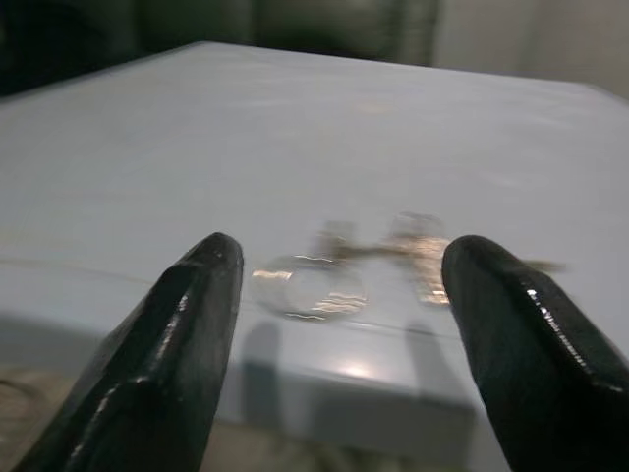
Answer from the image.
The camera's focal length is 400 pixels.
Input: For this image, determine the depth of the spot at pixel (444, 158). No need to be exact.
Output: It's roughly 39 cm from the lens.
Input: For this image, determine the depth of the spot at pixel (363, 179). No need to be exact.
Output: Its depth is about 33 cm.
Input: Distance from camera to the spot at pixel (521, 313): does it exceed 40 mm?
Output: yes
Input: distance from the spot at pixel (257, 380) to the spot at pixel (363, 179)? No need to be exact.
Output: Roughly 20 cm.
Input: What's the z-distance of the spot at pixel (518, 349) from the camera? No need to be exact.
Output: About 7 cm.
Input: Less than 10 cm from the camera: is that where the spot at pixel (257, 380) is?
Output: no
